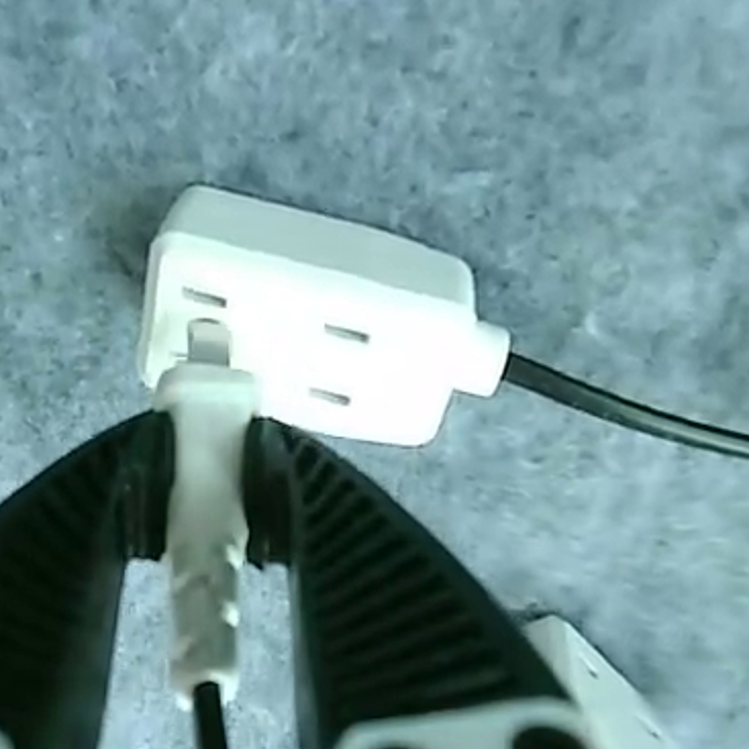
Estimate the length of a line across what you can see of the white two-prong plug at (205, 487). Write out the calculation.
Physical size ≈ 5.0 cm
Edge pixels: (205, 321), (205, 682)
Size in the image = 682 - 321 = 361 px
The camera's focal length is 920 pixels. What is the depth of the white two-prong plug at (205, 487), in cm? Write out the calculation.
Depth = focal length × physical size / size in the image = 920 × 5.0 / 361 = 12.7 cm
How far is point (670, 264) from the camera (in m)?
0.149
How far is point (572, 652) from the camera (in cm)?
17.5
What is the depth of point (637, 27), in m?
0.133
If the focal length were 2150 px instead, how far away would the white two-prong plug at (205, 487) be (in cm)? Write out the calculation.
Depth = focal length × physical size / size in the image = 2150 × 5.0 / 361 = 29.8 cm
